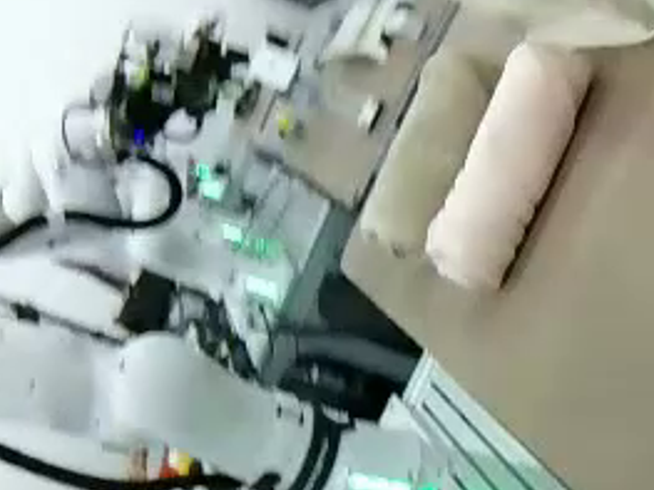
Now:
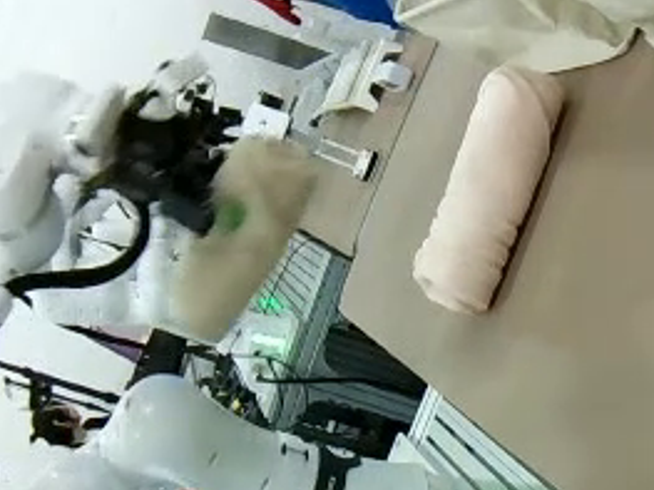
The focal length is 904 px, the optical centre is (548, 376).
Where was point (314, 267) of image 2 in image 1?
[312, 216]
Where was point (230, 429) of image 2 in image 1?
[226, 391]
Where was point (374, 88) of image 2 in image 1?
[384, 37]
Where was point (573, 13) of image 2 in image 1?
out of view
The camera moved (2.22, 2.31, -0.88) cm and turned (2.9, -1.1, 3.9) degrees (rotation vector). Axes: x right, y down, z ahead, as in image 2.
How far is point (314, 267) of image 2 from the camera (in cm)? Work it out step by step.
In image 1: (312, 216)
Lens distortion: too large to triangulate
Estimated depth ≈ 212.2 cm
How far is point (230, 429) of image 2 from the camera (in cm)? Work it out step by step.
In image 1: (226, 391)
Lens distortion: too large to triangulate
Estimated depth ≈ 96.3 cm
